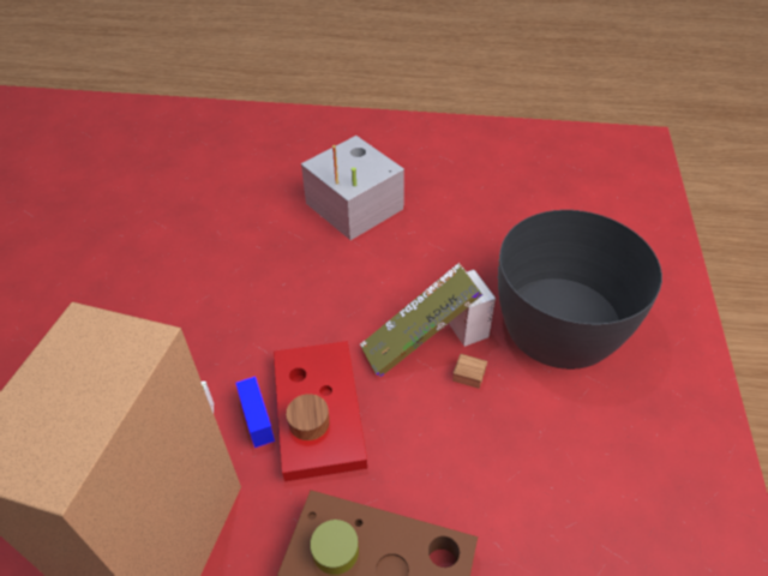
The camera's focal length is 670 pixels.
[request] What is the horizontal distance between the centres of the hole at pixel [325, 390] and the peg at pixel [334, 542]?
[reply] 17.6cm.
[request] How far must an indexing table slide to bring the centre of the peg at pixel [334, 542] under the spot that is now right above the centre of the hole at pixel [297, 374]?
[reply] 20.2cm.
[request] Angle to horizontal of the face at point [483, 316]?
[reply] 90°.
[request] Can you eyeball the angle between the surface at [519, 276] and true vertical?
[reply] 17°.
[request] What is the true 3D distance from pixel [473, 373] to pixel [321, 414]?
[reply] 17.4cm.
